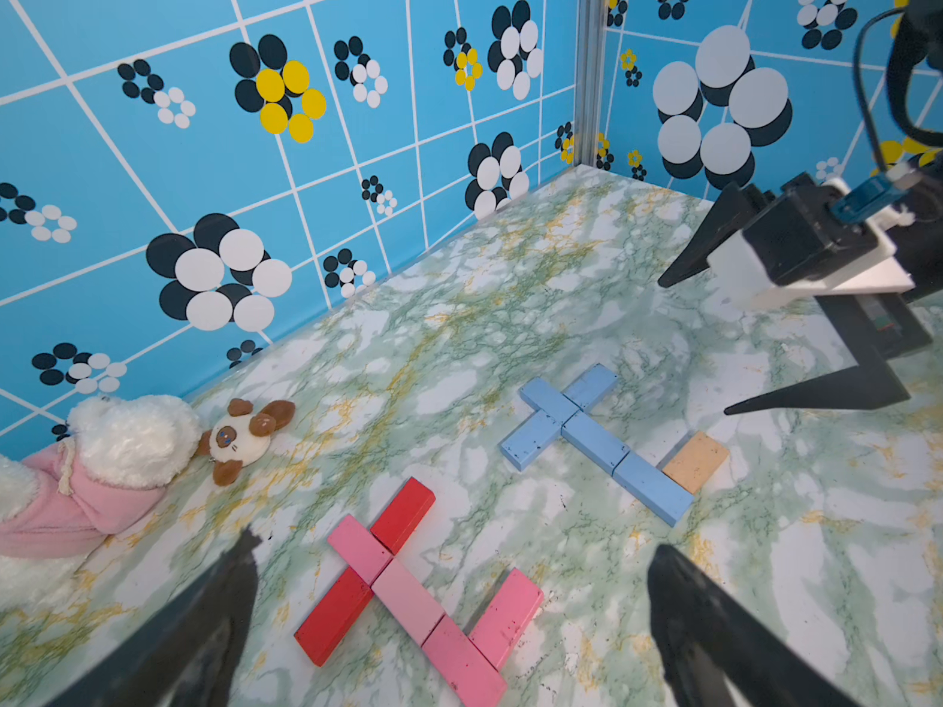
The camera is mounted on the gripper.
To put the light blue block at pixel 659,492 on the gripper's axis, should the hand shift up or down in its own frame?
It's down.
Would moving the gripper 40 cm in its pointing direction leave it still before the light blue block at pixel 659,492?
no
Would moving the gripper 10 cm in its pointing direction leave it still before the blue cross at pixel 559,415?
yes
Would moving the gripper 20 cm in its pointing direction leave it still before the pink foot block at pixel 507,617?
no
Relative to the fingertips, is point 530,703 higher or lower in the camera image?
Point 530,703 is lower in the camera image.
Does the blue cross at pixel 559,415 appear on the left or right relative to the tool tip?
Right.
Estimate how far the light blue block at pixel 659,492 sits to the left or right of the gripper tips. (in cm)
19.0 cm to the right or so.
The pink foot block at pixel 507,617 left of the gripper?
no
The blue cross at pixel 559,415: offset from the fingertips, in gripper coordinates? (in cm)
You'd move 12.2 cm to the right, 17.3 cm down and 28.4 cm forward.
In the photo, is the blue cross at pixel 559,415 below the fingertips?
No.
